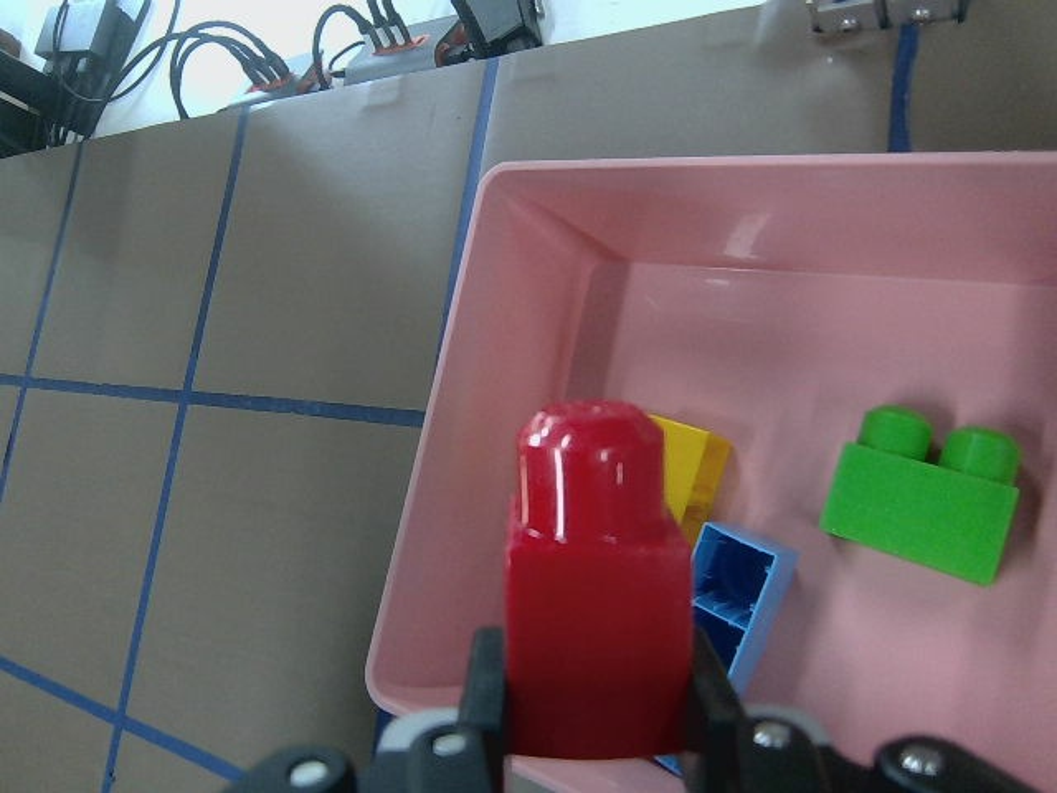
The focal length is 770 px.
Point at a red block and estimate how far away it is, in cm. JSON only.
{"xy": [600, 626], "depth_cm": 13.7}
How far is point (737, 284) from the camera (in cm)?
38.6
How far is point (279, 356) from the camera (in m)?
0.548
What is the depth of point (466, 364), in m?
0.355
